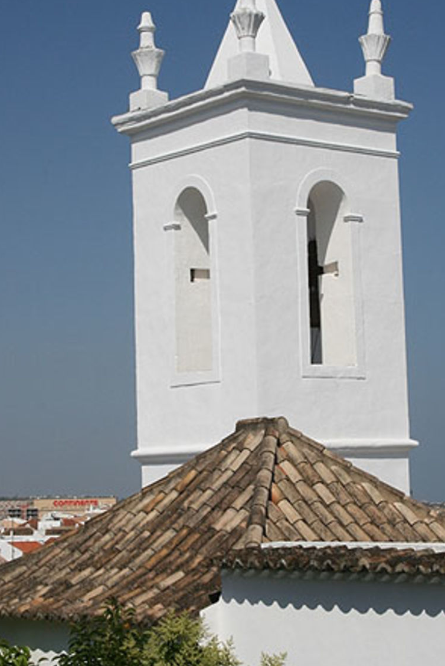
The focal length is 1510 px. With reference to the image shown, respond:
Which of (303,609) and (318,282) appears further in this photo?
(318,282)

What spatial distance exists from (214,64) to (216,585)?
651cm

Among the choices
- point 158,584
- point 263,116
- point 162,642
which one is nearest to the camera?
point 162,642

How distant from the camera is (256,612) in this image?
10.0 meters

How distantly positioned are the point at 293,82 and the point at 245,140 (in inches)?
34.6

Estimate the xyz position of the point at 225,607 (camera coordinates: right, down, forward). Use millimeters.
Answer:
(18, 1853, 10223)

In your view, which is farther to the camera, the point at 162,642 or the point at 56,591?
the point at 56,591

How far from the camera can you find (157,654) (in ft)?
27.9

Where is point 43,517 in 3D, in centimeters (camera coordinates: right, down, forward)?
(-794, 819, 6739)

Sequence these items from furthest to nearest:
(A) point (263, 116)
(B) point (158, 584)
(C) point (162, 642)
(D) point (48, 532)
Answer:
1. (D) point (48, 532)
2. (A) point (263, 116)
3. (B) point (158, 584)
4. (C) point (162, 642)

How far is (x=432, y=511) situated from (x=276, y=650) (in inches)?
105

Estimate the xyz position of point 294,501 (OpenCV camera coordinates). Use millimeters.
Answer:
(545, 1269, 11414)

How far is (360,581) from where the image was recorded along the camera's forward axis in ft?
31.1

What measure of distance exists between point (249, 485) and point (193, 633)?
3083 mm

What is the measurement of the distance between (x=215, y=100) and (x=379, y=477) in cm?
394

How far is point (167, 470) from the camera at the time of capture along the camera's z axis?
48.5 ft

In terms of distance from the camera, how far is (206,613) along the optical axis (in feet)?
33.4

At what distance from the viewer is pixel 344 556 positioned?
9.47 m

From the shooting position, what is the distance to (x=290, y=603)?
32.4 feet

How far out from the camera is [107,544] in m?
11.9

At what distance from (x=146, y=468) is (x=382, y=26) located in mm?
5094

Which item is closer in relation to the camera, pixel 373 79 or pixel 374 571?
pixel 374 571

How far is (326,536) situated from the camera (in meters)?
11.1
